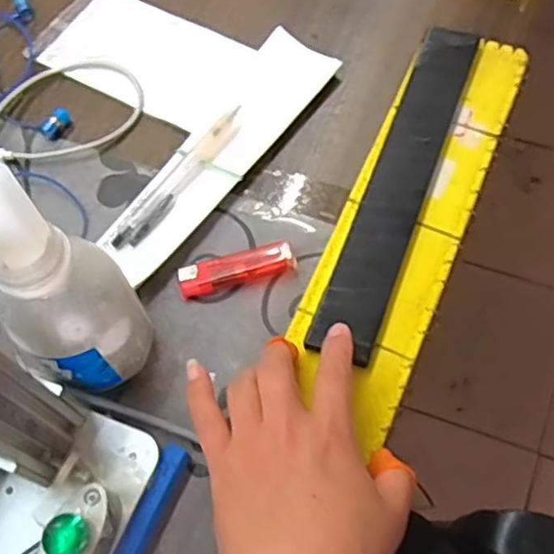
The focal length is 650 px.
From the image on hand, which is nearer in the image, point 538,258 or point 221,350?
point 221,350

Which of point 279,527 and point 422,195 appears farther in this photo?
point 422,195

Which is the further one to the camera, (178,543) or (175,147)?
(175,147)

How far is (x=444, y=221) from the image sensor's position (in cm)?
43.9

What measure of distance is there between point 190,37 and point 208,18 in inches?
0.94

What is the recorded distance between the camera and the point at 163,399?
1.313 ft

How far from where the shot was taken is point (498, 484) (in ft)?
3.249

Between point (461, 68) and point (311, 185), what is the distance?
0.471ft

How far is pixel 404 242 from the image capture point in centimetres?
43.3

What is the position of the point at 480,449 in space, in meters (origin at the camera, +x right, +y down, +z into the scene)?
(0.333, 0.281, 1.016)

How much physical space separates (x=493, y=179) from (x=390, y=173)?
834 millimetres

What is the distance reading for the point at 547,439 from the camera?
1011 mm

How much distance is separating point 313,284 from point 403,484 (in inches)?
5.77

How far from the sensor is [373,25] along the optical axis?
0.551 meters

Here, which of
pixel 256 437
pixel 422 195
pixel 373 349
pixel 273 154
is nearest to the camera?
pixel 256 437

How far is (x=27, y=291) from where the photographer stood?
1.046ft

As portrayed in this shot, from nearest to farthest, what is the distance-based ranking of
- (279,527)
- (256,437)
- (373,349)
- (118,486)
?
(279,527), (256,437), (118,486), (373,349)

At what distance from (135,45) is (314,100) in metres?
0.160

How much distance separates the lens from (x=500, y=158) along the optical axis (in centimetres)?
123.7

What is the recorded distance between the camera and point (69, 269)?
1.074 feet

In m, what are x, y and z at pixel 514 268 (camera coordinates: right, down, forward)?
(0.421, -0.014, 1.131)

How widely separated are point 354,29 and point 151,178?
212 millimetres

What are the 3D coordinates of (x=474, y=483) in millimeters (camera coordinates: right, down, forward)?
(317, 331, 995)
